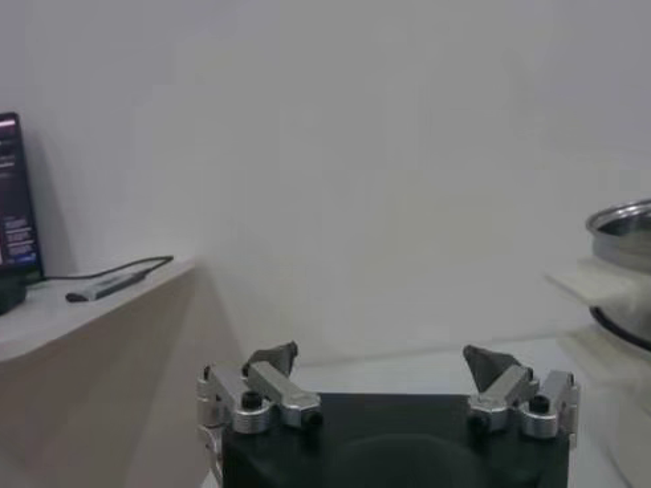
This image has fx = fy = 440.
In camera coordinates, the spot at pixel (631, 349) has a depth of 29.1 centimetres.
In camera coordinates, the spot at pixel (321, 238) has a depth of 67.5 centimetres.
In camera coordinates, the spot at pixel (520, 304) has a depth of 63.5 centimetres.
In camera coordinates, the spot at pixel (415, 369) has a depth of 61.6 centimetres.
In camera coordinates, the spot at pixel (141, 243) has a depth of 72.5 centimetres.
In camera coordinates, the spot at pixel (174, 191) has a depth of 70.4 centimetres.
